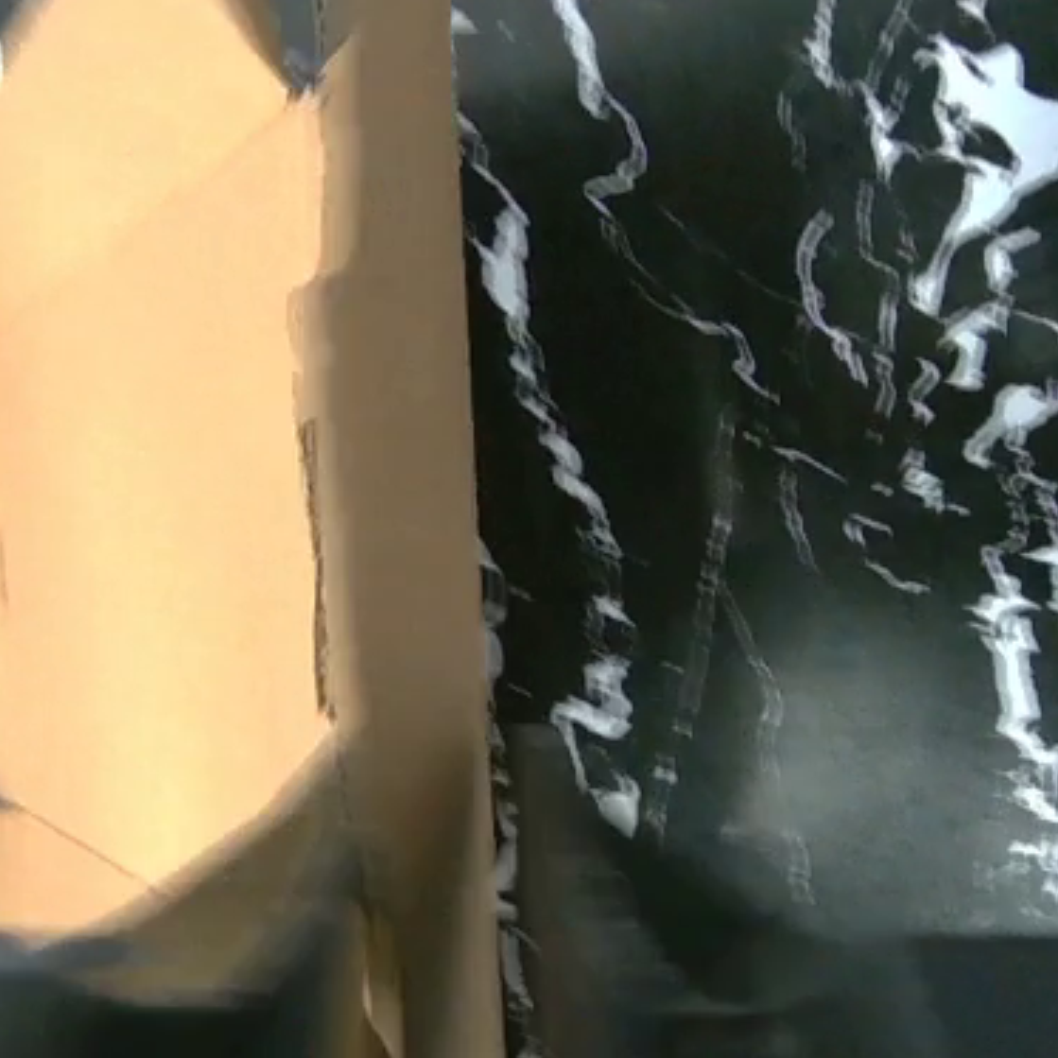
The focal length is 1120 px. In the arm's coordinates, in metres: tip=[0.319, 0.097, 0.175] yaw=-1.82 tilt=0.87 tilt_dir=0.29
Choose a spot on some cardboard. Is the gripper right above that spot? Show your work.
Cardboard: at (89, 529)
Where the gripper would land: (788, 590)
Gap right in the image: about -0.172 m
Gap up in the image: about 0.016 m
Image right, in the arm's axes = (cos(yaw), sin(yaw)) = (cos(-1.82), sin(-1.82)) = (-0.247, -0.969)
Image up, in the arm's axes = (-sin(yaw), cos(yaw)) = (0.969, -0.247)
Move = gap right * image right + gap up * image up = -0.172 * (-0.247, -0.969) + 0.016 * (0.969, -0.247) = (0.058, 0.163) m
New position = tip + move = (0.319, 0.097) + (0.058, 0.163) = (0.377, 0.260) m
Distance to move = sqrt(0.058^2 + 0.163^2) = 0.173 m
Lined up (within 0.02 m)? 0.173 >= 0.02, so no
